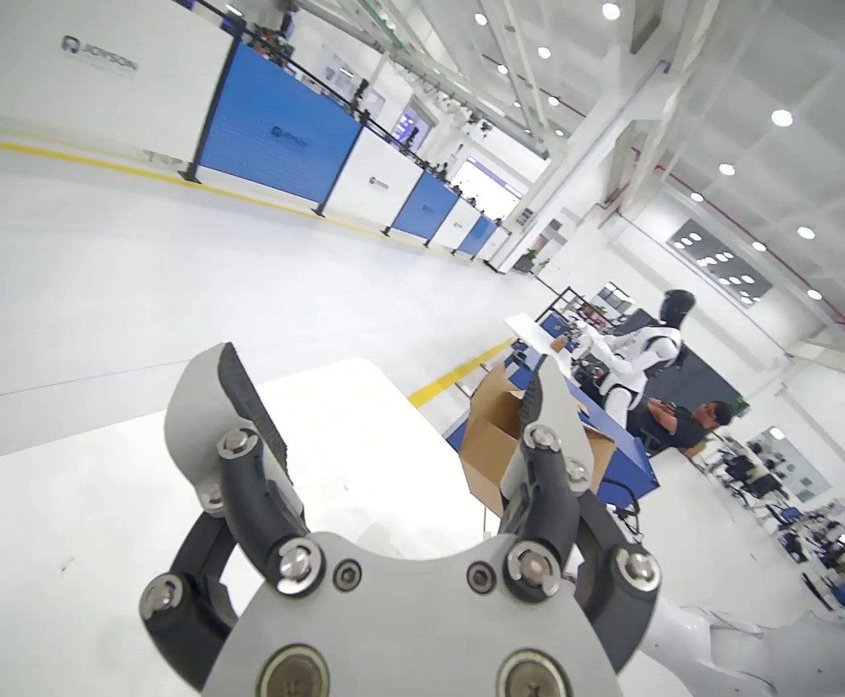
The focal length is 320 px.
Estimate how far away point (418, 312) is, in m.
3.194
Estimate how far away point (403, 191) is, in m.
4.308
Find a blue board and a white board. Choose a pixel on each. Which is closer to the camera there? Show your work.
Blue board: pixel (277, 134), depth ≈ 265.4 cm
White board: pixel (377, 180), depth ≈ 385.0 cm
Depths: 265.4 < 385.0
Closer: blue board
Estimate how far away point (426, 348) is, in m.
2.727
